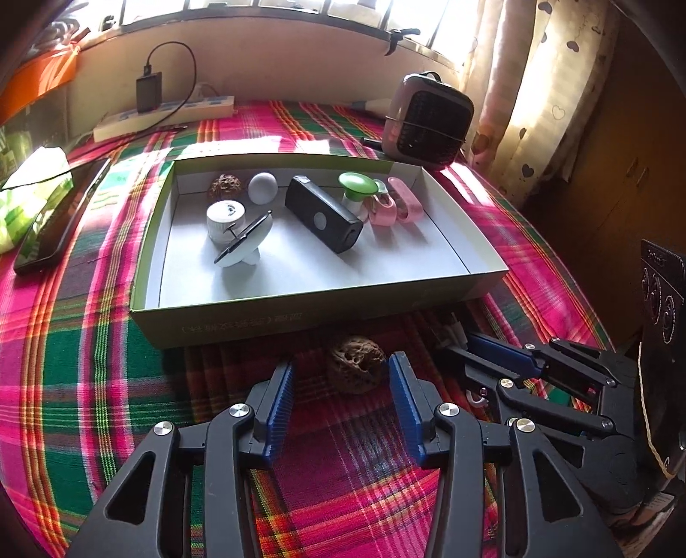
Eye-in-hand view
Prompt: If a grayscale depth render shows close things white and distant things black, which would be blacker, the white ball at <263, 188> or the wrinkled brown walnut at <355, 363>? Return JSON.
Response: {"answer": "the white ball"}

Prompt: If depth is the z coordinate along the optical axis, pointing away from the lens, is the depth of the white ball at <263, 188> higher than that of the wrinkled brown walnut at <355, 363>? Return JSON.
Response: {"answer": "yes"}

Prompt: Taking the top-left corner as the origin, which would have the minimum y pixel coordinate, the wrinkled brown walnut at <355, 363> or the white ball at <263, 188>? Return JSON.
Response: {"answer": "the white ball"}

